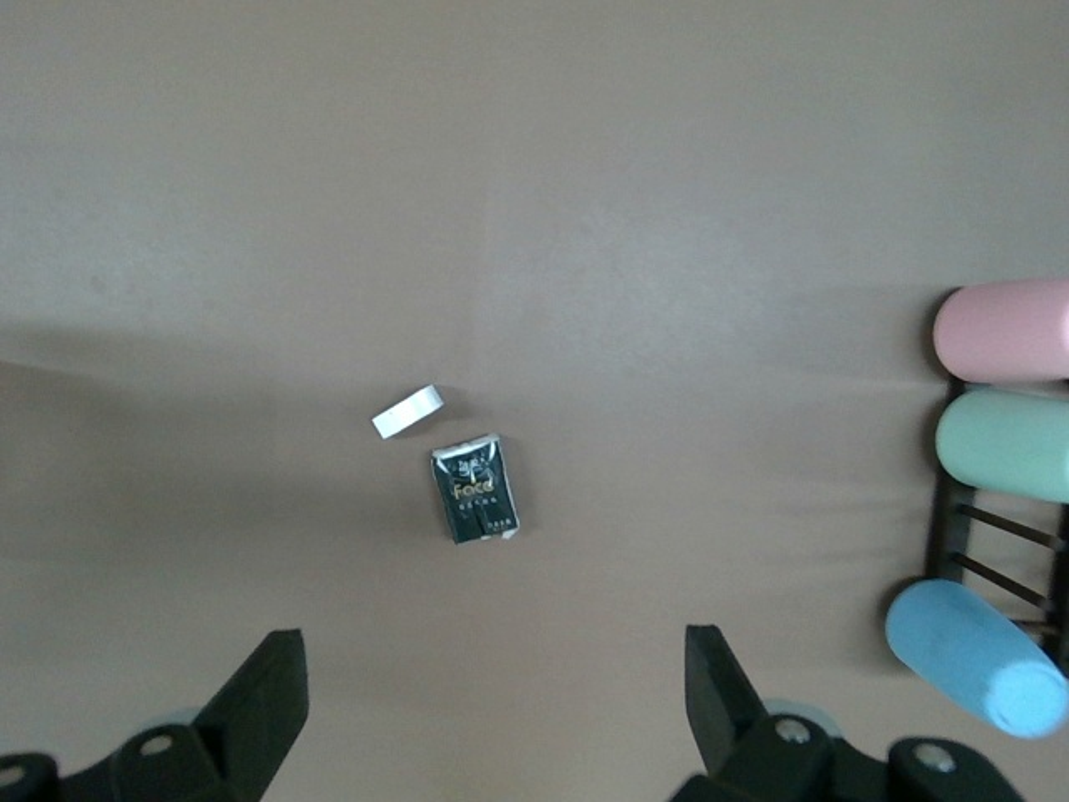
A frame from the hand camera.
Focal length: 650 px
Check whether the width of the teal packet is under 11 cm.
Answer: yep
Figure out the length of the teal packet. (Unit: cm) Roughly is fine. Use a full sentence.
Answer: Based on the photo, the length of the teal packet is estimated at 8 cm.
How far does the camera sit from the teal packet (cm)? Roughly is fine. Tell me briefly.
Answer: The camera depth at the teal packet is 49 cm.
